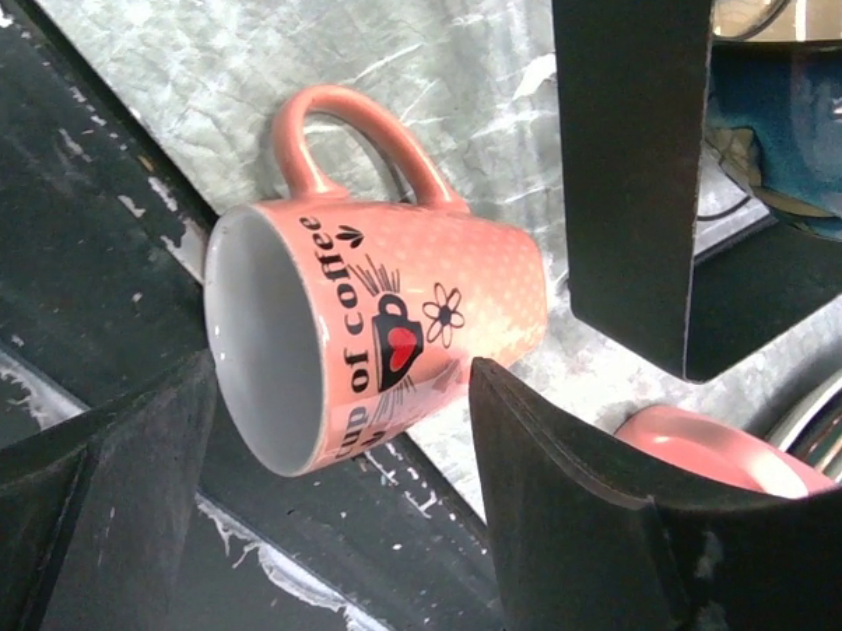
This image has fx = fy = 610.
Which direction, right or left, gets the smaller mug seen at (365, 291) over to the small glossy teal bowl seen at (827, 60)?
right
Considering only the vertical axis of the image, is the smaller mug seen at (365, 291) down or up from the small glossy teal bowl seen at (827, 60)?
down
